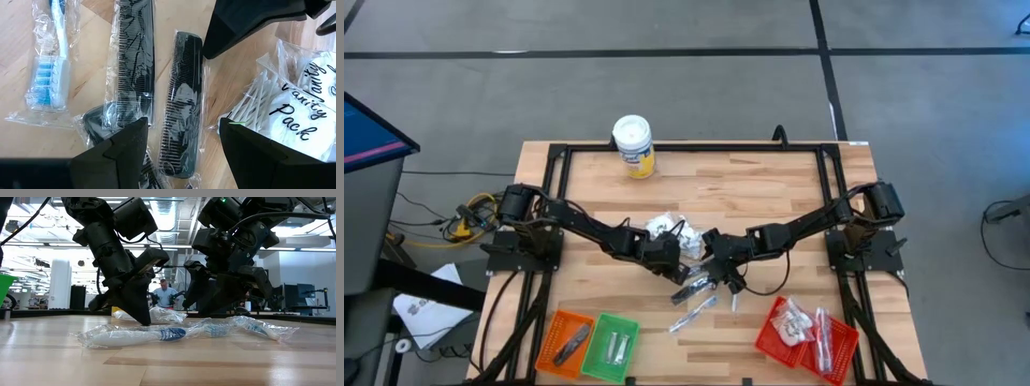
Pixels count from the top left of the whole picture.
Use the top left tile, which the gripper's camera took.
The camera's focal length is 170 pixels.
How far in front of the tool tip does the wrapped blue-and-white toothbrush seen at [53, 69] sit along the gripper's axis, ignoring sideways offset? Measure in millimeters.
22 millimeters
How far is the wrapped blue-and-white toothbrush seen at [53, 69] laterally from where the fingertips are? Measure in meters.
Left by 0.091 meters
